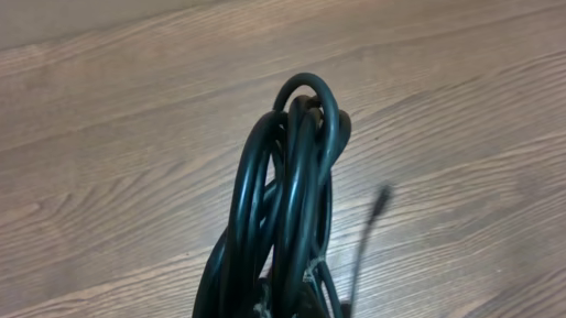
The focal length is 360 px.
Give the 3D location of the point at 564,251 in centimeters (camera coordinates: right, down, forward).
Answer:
(35.5, 11.7, 43.7)

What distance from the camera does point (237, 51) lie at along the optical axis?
0.545 metres

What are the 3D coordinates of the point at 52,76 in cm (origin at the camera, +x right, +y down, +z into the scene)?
(-33.2, -11.8, 52.2)

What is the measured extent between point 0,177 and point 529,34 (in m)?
0.799

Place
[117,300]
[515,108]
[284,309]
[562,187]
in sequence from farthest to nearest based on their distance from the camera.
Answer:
[515,108] → [562,187] → [117,300] → [284,309]

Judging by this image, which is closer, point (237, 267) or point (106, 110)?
point (237, 267)

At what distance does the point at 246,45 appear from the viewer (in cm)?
55.0

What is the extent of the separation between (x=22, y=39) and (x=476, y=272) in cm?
70.1

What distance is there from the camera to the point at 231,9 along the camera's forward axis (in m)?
0.577

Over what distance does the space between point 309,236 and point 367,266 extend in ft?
1.214

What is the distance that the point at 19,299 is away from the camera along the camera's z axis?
405mm

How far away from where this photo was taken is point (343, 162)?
478mm

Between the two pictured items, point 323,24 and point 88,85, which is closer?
point 88,85

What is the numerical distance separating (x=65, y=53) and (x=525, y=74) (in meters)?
0.694

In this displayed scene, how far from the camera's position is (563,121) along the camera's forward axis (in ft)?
1.672

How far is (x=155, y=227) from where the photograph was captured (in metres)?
0.440

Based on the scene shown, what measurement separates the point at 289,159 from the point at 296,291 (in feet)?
0.106

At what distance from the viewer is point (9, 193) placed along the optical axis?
0.454 meters

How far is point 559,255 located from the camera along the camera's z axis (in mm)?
434

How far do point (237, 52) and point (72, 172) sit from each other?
282 millimetres

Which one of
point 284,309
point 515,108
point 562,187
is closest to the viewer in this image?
point 284,309

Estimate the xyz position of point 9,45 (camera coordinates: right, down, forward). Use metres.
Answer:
(-0.402, -0.166, 0.535)

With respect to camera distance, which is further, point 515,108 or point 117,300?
point 515,108
